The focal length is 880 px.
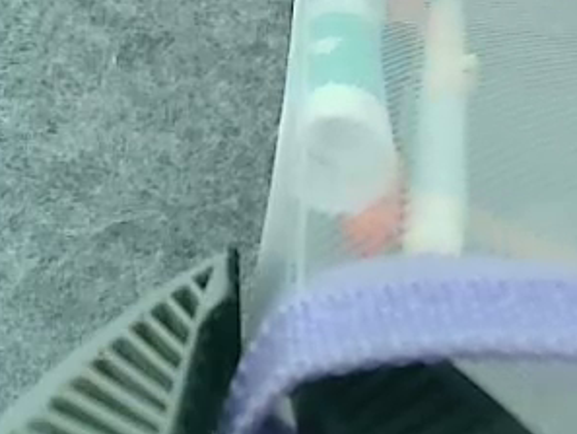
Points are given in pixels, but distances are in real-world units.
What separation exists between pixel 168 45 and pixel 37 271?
0.08 m

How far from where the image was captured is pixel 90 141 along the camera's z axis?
26.0 cm

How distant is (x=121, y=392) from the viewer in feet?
0.34

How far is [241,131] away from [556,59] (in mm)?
100

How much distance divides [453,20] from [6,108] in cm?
13.5

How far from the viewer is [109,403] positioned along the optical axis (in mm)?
102

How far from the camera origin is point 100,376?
0.351 feet

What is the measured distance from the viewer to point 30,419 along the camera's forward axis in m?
0.10

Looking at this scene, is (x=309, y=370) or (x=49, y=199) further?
(x=49, y=199)

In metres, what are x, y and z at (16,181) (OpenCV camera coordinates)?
(-0.078, -0.010, 0.255)

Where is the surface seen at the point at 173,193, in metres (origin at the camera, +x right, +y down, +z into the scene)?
(-0.035, -0.007, 0.267)

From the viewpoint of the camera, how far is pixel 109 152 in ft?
0.86

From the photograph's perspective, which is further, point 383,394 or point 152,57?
point 152,57

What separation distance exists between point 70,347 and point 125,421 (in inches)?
6.67

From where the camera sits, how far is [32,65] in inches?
9.99

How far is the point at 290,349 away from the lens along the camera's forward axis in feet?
0.34

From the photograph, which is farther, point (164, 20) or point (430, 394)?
point (164, 20)
